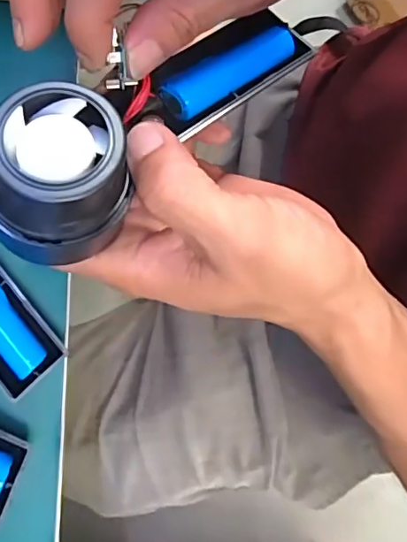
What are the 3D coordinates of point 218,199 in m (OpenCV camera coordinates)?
(0.005, -0.026, 0.183)

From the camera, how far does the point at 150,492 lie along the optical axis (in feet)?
1.709

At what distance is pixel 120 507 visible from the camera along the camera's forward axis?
541 millimetres

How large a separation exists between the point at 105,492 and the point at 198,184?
42.3 cm

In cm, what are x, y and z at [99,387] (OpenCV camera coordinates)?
(-9.6, 9.6, 50.3)

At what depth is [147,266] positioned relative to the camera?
0.679 ft

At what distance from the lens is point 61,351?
0.284m

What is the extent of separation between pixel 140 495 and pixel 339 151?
347mm

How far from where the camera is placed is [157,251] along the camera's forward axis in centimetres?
20.6

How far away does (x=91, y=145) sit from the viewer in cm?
17.9

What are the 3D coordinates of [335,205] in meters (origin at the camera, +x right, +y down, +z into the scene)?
(0.085, -0.047, 0.364)

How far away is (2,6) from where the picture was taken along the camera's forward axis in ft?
0.963

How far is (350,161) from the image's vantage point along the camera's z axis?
0.341 metres

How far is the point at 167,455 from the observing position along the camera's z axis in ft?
1.619

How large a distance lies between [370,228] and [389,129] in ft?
0.207

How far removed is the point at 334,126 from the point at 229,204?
216 mm
